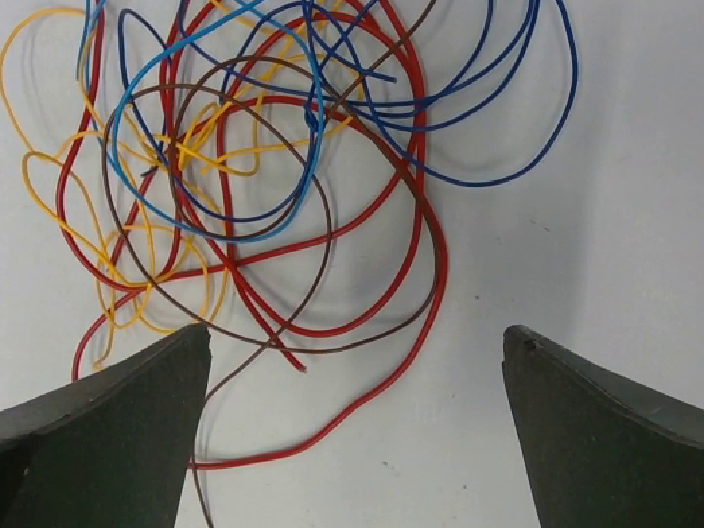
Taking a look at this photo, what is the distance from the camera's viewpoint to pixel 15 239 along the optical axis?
30.5 centimetres

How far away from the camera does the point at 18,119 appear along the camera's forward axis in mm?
297

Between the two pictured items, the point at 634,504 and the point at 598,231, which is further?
the point at 598,231

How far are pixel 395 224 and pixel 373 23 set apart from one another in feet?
0.272

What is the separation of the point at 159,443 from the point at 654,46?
0.202 m

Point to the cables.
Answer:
(275, 174)

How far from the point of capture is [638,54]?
0.187m

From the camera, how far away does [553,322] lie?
0.205 m

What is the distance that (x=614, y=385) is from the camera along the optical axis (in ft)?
0.316

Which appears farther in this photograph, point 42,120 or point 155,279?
point 42,120

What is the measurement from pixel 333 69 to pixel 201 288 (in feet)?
0.398

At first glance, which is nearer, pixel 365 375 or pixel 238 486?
pixel 365 375

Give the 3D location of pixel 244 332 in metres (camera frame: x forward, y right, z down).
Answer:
(0.255, -0.052, 0.033)

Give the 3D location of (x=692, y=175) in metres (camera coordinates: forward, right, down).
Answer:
(0.184, 0.121, -0.031)

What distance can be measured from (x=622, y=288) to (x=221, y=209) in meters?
0.177

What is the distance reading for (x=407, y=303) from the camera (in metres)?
0.225

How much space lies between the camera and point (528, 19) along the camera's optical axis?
0.197 metres

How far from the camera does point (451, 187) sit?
0.215 meters
